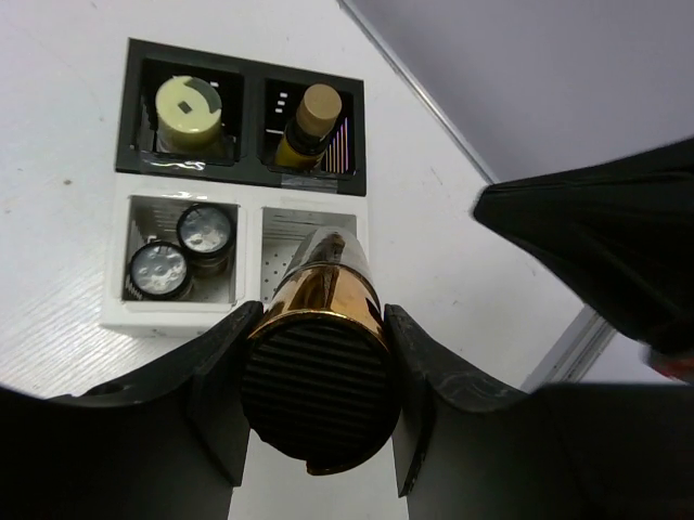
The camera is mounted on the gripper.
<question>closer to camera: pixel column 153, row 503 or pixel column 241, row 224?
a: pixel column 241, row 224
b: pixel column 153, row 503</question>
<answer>b</answer>
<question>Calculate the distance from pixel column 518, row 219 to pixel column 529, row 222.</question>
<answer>0.4 cm</answer>
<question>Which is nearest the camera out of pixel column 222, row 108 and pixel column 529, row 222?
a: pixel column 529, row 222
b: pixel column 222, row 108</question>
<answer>a</answer>
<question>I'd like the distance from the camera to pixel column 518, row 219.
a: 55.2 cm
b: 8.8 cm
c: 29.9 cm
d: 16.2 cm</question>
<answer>d</answer>
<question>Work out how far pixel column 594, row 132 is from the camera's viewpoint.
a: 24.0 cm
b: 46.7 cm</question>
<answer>b</answer>
